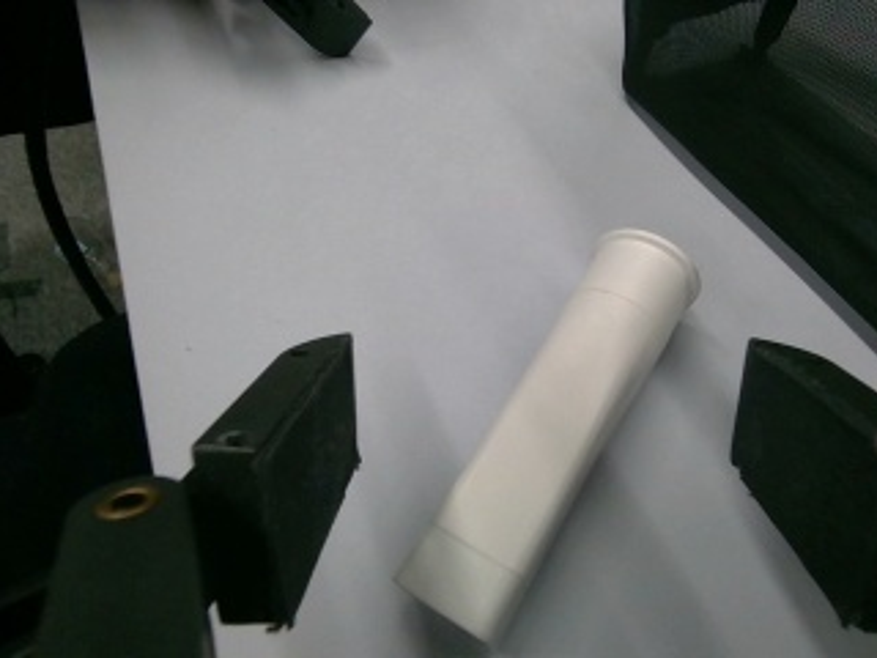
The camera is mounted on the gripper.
Is the white plastic tube at pixel (470,568) more than 0.3 in wide, edge to edge? yep
Guess how far the white plastic tube at pixel (470,568) is from the lens. Give it in inches. Digits only. 4.0
